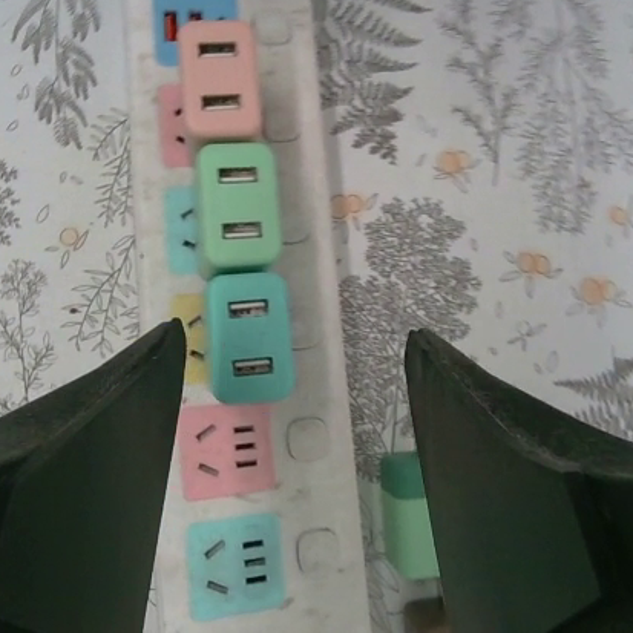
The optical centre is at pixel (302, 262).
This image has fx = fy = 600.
Query: What would the coordinates of the loose green plug be in the camera's reference frame (x right, y down, z forward), in m?
Result: (0.043, 0.102, 0.237)
